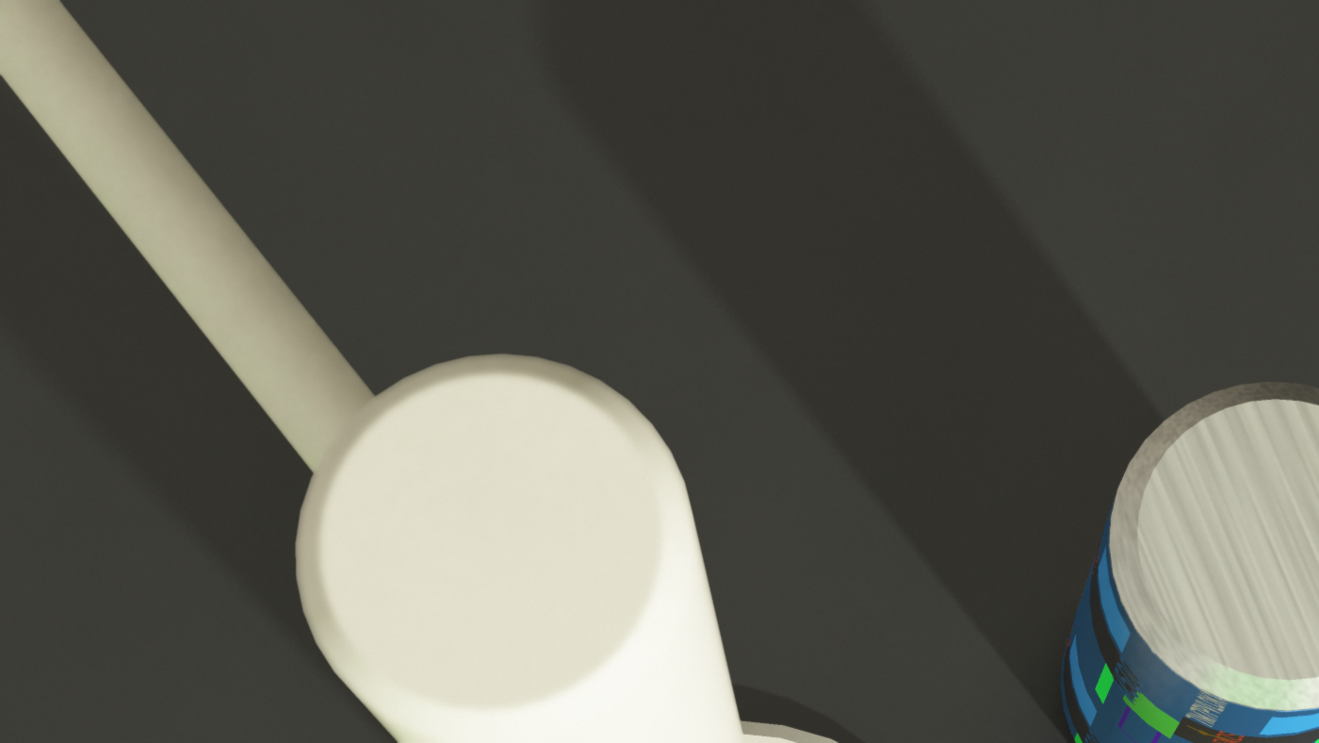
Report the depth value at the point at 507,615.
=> 0.210 m
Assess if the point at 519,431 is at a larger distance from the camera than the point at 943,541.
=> no
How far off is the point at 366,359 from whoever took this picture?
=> 0.643 m
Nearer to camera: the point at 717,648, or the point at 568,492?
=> the point at 568,492
